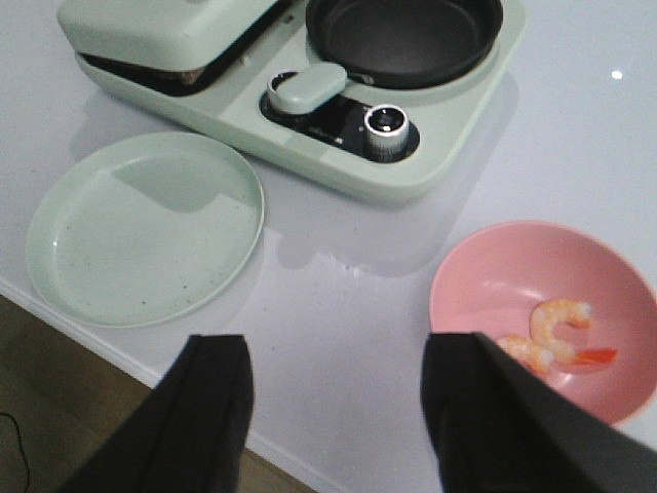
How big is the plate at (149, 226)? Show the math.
True size ≈ 18.4 cm
Edges: (28, 272), (261, 188)
Size in the image = √((261 − 28)² + (272 − 188)²) = 248 px
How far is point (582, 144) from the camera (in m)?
0.444
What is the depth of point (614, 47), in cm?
51.0
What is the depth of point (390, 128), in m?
0.361
